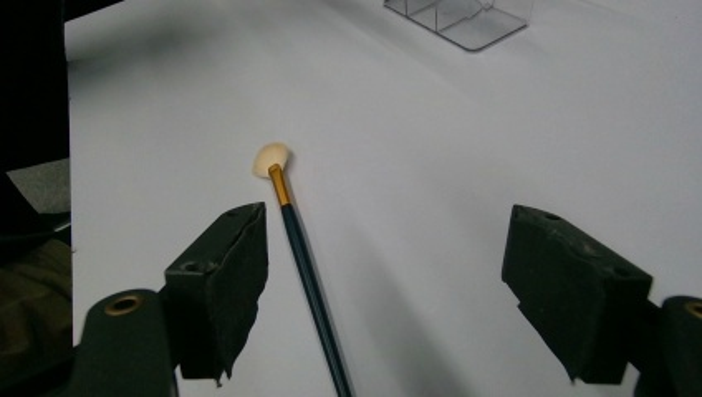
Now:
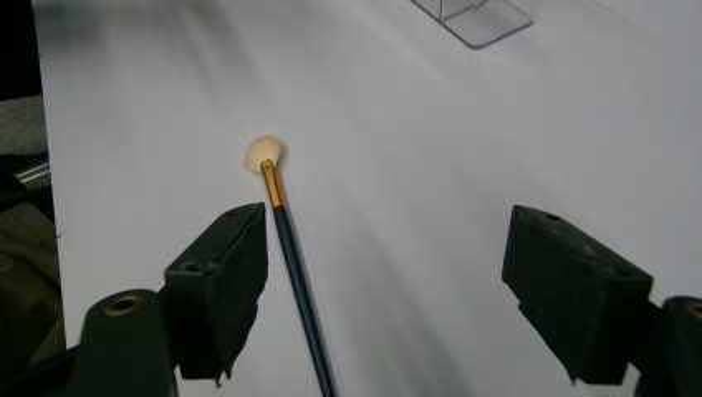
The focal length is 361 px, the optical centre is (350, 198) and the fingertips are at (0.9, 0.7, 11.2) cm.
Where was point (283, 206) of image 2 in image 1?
[292, 209]
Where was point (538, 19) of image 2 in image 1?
[533, 22]
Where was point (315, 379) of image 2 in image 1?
[329, 380]
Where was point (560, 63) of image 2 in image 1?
[559, 57]
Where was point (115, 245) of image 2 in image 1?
[127, 255]
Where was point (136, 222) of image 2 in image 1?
[148, 232]
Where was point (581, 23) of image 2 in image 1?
[577, 21]
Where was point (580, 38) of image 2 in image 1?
[577, 34]
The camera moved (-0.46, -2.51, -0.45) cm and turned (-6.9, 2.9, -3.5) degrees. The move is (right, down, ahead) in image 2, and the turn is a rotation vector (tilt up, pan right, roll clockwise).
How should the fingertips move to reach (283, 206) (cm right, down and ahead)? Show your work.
Match in image 1: (292, 209)
Lens distortion: small
Corrected for the turn = (292, 209) rotated by (6.9, -2.9, 3.5) degrees = (274, 161)
Disparity in y = 161 - 206 = -45 px
Pixels from centre = 161 - 198 = -37 px
Depth = (focal length · move down - pixels from centre · move ahead) / disparity = (361 · (-2.51) - (-37) · (-0.45)) / (-45) = (-906.11 - 16.65) / (-45) = -922.76 / (-45) = 20.5 cm
Right of the camera = (x - centre x) · depth / focal length = (283 - 350) · 20.5 / 361 = -3.8 cm
Down from the camera = (y - centre y) · depth / focal length = (206 - 198) · 20.5 / 361 = 0.5 cm
From the fingertips = (right, down, depth) - fingertips = (-3.8, 0.5, 20.5) - (0.9, 0.7, 11.2) = (-4.7, -0.2, 9.3) cm
Between the fingers? no
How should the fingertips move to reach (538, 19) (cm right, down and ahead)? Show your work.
Match in image 1: (533, 22)
Lens distortion: small
Corrected for the turn = (533, 22) rotated by (6.9, -2.9, 3.5) degrees = (534, -18)
Disparity in y = -18 - 19 = -37 px
Pixels from centre = -18 - 198 = -216 px
Depth = (focal length · move down - pixels from centre · move ahead) / disparity = (361 · (-2.51) - (-216) · (-0.45)) / (-37) = (-906.11 - 97.2) / (-37) = -1003.31 / (-37) = 27.1 cm
Right of the camera ≈ 14.3 cm
Down from the camera ≈ -13.7 cm
From the fingertips = (right, down, depth) - fingertips = (14.3, -13.7, 27.1) - (0.9, 0.7, 11.2) = (13.4, -14.4, 15.9) cm
Between the fingers? no
